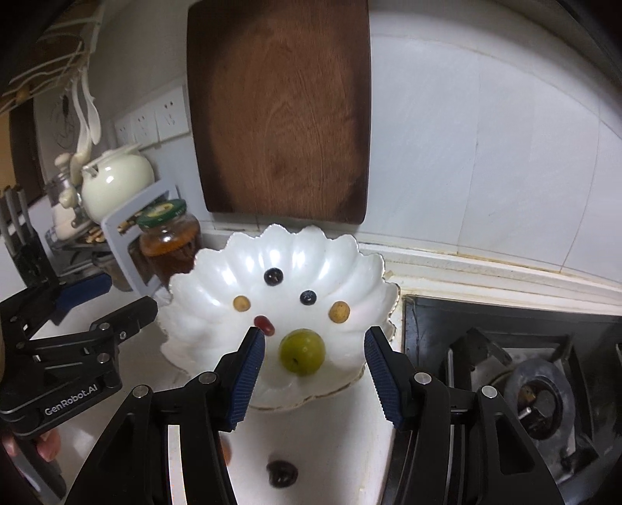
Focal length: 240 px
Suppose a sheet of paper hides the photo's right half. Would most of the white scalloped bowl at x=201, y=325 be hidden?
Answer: no
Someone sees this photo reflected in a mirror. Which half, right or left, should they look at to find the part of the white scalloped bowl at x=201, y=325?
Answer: right
